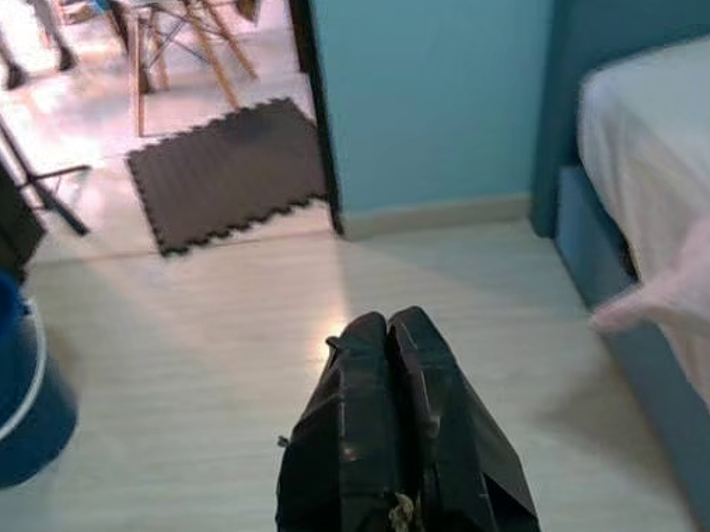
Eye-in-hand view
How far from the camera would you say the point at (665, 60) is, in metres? 0.869 metres.
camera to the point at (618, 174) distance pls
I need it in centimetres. 82.0 centimetres.
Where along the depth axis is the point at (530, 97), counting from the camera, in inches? 42.2 inches.
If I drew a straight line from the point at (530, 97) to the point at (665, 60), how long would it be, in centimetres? 24.7 centimetres.
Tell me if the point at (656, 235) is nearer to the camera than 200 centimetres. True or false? True.
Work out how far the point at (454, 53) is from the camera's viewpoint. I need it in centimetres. 101.4 centimetres.
